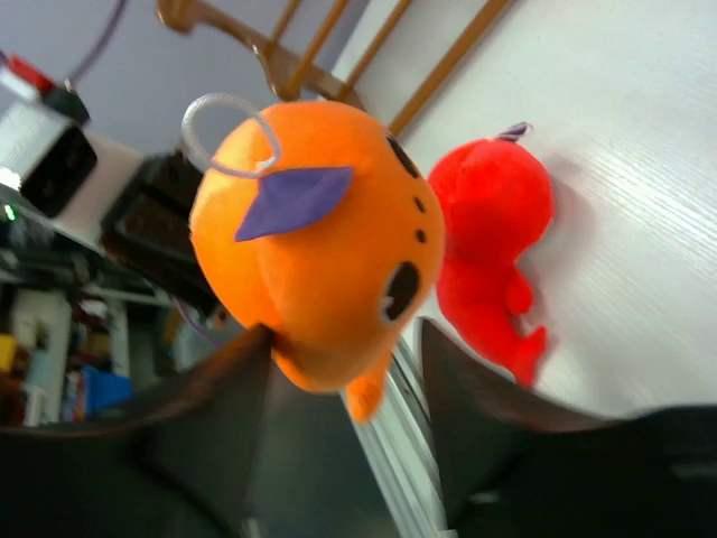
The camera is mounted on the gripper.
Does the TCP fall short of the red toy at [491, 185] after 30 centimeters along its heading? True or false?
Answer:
False.
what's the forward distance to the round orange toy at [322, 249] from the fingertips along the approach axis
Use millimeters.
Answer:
14 millimeters.
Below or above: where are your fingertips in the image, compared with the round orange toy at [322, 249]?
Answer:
Below.
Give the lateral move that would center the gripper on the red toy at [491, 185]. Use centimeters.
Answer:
Right: 11.0 centimeters.
